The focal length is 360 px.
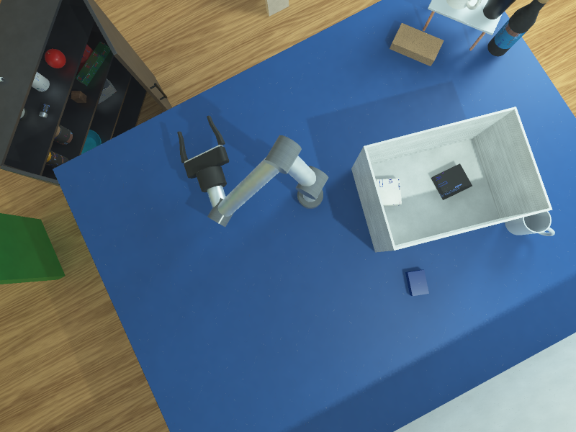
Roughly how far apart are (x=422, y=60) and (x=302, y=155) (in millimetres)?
471

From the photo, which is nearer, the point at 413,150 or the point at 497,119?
the point at 497,119

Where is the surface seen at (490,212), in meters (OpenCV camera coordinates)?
(0.594, -0.009, 1.063)

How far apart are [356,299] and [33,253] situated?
5.444 feet

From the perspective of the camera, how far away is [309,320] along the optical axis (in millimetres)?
1049

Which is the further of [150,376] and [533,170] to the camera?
[150,376]

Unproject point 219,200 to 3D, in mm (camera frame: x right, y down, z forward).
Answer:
(-185, -42, 986)

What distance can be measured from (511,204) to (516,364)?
1.469 feet

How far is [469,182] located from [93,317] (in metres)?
1.90

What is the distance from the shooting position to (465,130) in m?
0.97

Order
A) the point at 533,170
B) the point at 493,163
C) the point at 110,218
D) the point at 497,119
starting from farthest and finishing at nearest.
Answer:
the point at 110,218
the point at 493,163
the point at 497,119
the point at 533,170

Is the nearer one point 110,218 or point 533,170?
point 533,170

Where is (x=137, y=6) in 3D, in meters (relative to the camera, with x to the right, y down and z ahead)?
(-0.886, -1.235, 2.142)

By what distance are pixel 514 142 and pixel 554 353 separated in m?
0.58

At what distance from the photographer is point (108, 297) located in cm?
194.4

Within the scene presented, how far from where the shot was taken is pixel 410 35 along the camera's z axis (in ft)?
3.63

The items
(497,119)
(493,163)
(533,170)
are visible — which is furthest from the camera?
(493,163)

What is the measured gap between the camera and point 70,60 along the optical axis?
4.920 ft

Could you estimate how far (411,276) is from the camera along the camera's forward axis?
1028 mm

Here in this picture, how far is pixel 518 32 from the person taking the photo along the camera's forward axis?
3.295 feet

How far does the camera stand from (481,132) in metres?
1.03

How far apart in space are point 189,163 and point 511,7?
2.13 metres

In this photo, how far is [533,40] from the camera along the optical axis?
2.03 m
